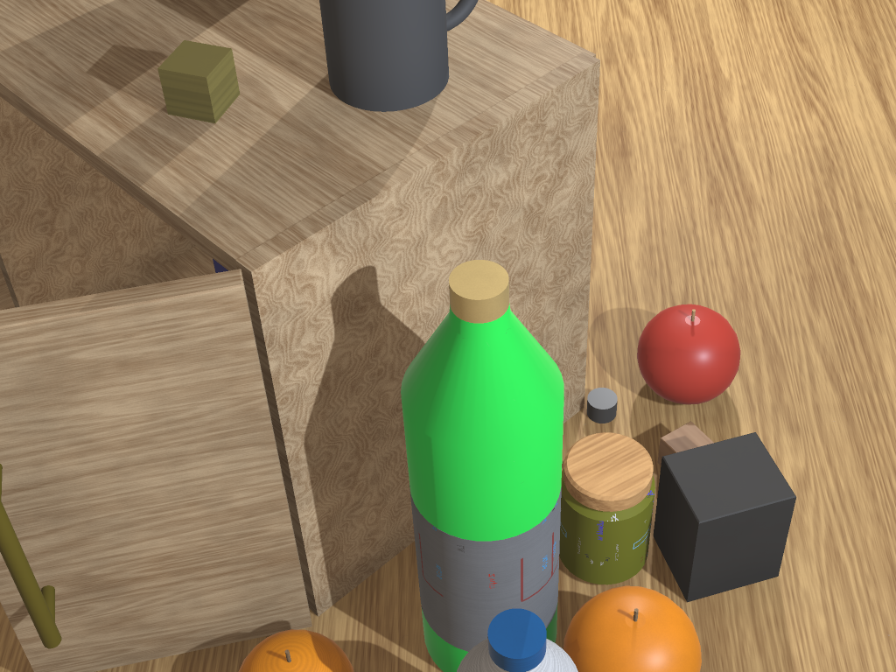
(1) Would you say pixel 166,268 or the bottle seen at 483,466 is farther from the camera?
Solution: Pixel 166,268.
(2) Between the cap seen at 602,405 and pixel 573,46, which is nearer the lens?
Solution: Pixel 573,46.
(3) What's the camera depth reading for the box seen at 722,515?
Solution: 82.2 centimeters.
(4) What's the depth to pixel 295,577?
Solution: 83.5 centimeters.
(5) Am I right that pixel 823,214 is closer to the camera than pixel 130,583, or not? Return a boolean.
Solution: False
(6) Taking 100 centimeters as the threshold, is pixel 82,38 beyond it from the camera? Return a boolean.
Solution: False
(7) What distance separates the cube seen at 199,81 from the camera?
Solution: 74.5 centimeters.
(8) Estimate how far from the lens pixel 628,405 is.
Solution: 100.9 centimeters.
